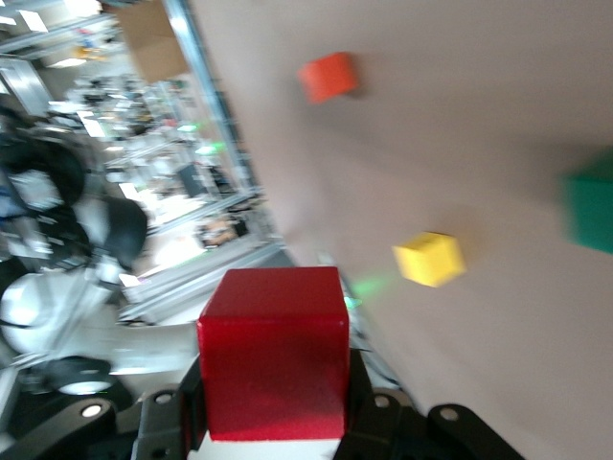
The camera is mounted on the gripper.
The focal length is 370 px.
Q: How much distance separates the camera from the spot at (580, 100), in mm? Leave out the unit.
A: 246
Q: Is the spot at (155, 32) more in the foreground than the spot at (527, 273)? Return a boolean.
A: false
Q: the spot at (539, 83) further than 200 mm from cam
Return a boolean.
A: true
